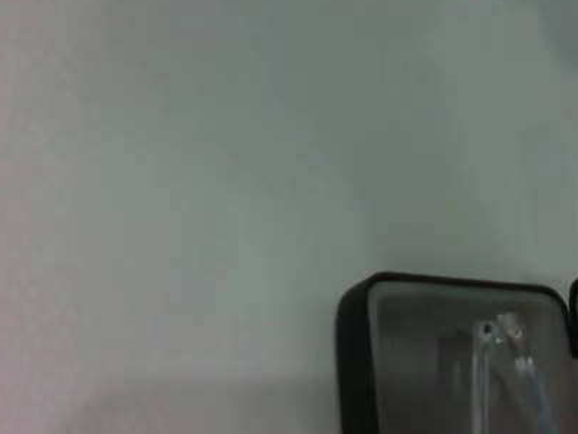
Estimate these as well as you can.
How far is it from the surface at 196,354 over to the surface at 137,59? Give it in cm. Close to 8.1 cm.
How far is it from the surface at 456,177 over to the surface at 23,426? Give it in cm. Close to 13.9 cm.
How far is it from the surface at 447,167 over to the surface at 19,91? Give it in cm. Close to 12.4 cm.
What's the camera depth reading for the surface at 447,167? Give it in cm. I'd say 26.6 cm.
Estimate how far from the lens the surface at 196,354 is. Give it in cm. 22.2 cm or so.
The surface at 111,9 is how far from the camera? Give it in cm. That's 24.2 cm.
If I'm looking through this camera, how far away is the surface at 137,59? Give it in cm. The depth is 24.0 cm.
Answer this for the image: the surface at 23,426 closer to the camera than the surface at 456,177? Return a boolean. true
